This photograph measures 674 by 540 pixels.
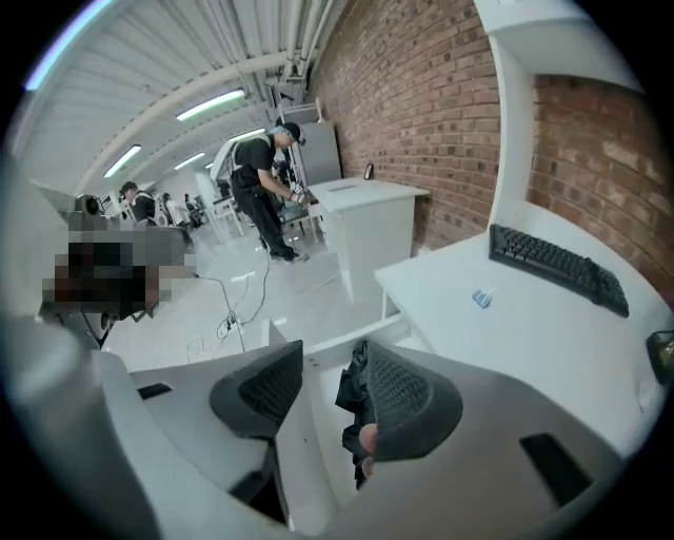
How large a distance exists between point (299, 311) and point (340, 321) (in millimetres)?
362

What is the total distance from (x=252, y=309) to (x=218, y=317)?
1.375 feet

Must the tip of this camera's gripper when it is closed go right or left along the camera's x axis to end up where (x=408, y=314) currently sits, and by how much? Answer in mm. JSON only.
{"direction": "right", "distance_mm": 108}

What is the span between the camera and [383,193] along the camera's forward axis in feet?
2.830

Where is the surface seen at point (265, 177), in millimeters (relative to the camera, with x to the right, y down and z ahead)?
(-595, -746, 1168)

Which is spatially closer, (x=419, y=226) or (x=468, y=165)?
(x=468, y=165)

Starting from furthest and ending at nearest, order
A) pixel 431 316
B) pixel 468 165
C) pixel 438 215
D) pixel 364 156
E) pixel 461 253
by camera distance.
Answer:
pixel 364 156 > pixel 438 215 > pixel 468 165 > pixel 461 253 > pixel 431 316

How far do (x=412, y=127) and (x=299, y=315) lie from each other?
1.528m

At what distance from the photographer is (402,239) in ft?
3.170

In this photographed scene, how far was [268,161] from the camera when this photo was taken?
113.3 centimetres

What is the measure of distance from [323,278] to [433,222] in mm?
1041

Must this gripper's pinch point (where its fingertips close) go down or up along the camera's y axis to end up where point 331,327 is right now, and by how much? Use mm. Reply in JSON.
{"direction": "down", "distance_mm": 381}

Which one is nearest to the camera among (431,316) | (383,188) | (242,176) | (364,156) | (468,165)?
(431,316)

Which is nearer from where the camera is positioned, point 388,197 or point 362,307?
point 388,197

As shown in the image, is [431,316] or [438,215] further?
[438,215]

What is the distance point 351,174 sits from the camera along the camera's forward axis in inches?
74.21

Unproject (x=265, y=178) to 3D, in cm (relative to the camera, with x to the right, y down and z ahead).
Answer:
(-59.6, -73.7, 117.0)

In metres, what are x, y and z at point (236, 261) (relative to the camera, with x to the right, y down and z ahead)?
(-1.545, -0.089, 2.209)

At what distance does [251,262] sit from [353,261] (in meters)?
1.734

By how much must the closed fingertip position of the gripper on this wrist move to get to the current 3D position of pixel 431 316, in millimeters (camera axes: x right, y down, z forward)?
(137, 16, 90)

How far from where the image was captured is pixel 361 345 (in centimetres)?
34.1

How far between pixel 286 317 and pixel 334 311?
0.394 meters

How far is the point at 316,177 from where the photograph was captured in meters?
1.945

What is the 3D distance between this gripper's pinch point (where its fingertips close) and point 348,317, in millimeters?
1080

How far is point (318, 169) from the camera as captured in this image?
1.893 metres

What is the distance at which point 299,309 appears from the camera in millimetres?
1277

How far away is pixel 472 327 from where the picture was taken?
167mm
